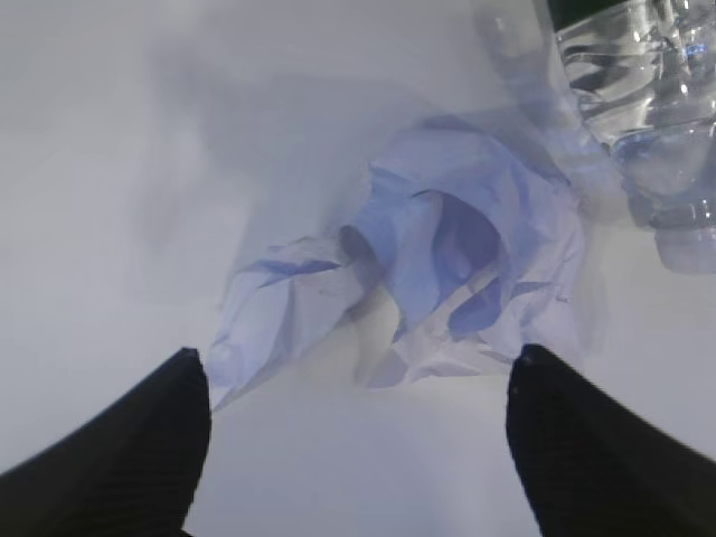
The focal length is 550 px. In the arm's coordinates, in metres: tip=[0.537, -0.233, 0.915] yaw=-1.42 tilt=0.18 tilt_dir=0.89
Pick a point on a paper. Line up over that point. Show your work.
Paper: at (471, 237)
Where the gripper would land: (374, 266)
Gap right in the image: about 0.030 m
Gap up in the image: about 0.014 m
Image right, in the arm's axes = (cos(yaw), sin(yaw)) = (cos(-1.42), sin(-1.42)) = (0.150, -0.989)
Image up, in the arm's axes = (-sin(yaw), cos(yaw)) = (0.989, 0.150)
Move = gap right * image right + gap up * image up = 0.030 * (0.150, -0.989) + 0.014 * (0.989, 0.150) = (0.018, -0.028) m
New position = tip + move = (0.537, -0.233) + (0.018, -0.028) = (0.555, -0.261) m
Distance to move = sqrt(0.018^2 + (-0.028)^2) = 0.033 m
Lined up already (within 0.02 m)? 0.033 >= 0.02, so no
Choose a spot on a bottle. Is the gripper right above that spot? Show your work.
Bottle: at (638, 56)
Where the gripper would land: (374, 266)
Gap right in the image: about 0.080 m
Gap up in the image: about 0.067 m
Image right, in the arm's axes = (cos(yaw), sin(yaw)) = (cos(-1.42), sin(-1.42)) = (0.150, -0.989)
Image up, in the arm's axes = (-sin(yaw), cos(yaw)) = (0.989, 0.150)
Move = gap right * image right + gap up * image up = 0.080 * (0.150, -0.989) + 0.067 * (0.989, 0.150) = (0.078, -0.069) m
New position = tip + move = (0.537, -0.233) + (0.078, -0.069) = (0.615, -0.302) m
Distance to move = sqrt(0.078^2 + (-0.069)^2) = 0.104 m
Lined up (within 0.02 m)? 0.104 >= 0.02, so no
